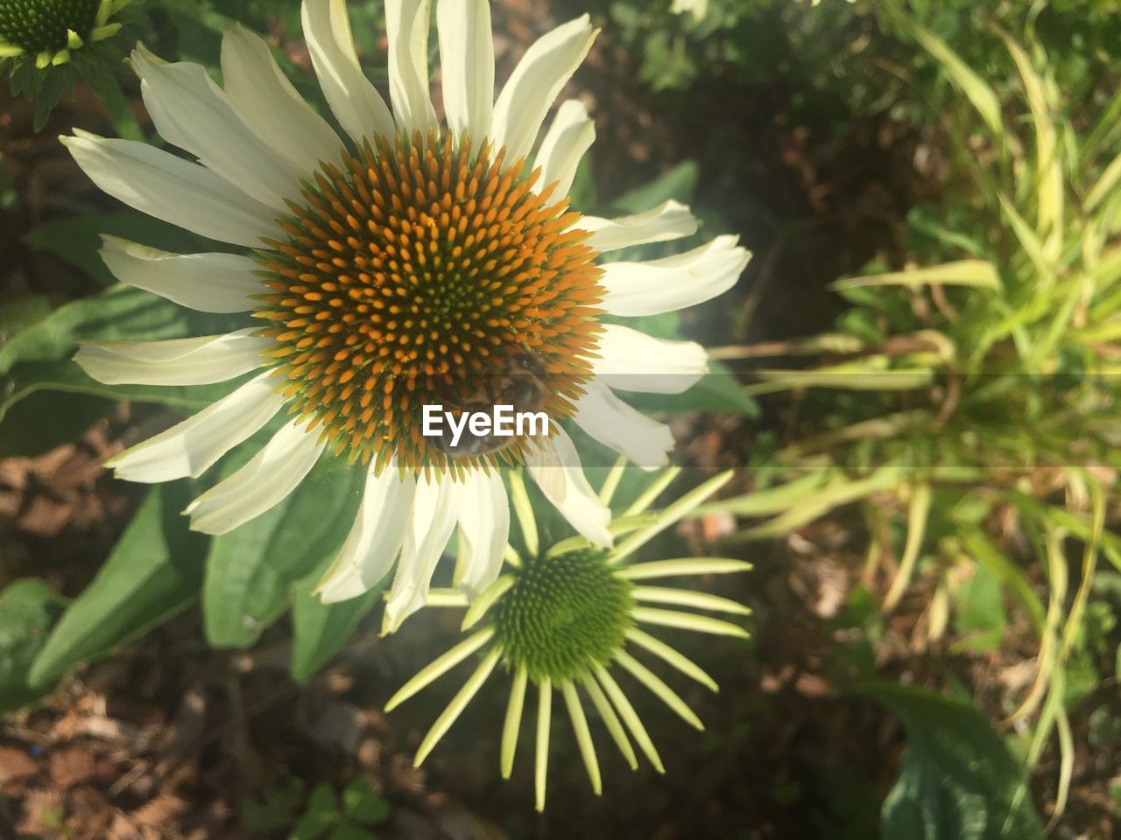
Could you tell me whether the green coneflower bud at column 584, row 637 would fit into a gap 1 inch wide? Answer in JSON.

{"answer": false}

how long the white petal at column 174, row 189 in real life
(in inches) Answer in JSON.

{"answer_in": 1.0}

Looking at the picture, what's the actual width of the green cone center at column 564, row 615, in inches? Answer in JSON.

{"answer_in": 0.7}

